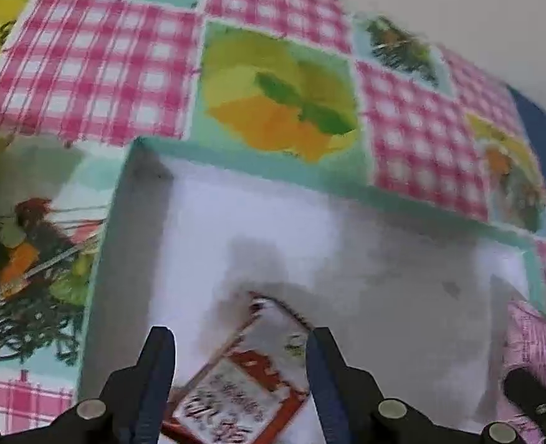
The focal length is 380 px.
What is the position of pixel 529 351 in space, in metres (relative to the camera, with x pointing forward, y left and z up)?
(0.182, -0.155, -0.074)

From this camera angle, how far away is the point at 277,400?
14.3cm

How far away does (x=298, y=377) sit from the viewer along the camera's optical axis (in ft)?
0.491

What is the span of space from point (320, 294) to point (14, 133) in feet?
0.620

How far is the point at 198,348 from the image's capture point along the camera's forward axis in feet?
0.540

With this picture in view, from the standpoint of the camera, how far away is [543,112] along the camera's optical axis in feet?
1.499

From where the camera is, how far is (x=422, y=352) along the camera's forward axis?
0.209 meters

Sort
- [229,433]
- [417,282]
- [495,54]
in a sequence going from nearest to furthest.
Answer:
[229,433] < [417,282] < [495,54]

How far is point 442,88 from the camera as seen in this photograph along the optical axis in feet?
1.070

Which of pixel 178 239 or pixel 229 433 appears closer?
pixel 229 433

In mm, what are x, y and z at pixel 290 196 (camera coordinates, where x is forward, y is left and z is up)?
(206, -9, 14)

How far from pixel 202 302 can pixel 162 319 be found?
0.021 meters

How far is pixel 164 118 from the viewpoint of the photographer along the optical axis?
0.671 feet

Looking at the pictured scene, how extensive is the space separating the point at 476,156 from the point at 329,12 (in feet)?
0.591

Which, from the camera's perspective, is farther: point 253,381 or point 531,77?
point 531,77

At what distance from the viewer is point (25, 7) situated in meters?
0.196

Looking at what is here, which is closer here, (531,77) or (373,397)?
(373,397)

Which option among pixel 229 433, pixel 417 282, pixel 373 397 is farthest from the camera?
pixel 417 282

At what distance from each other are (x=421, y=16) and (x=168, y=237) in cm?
35.0

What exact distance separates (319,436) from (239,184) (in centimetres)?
13.4

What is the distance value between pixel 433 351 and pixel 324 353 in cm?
14.9

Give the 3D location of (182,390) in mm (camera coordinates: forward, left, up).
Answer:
(154, 39, -74)

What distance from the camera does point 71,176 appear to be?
0.176 m
